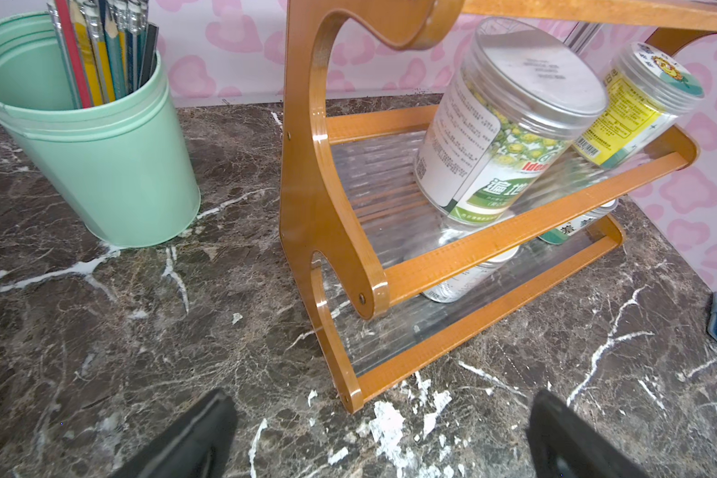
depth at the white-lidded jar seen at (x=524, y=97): 15.5 cm.
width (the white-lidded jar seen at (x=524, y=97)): 7.6 cm.
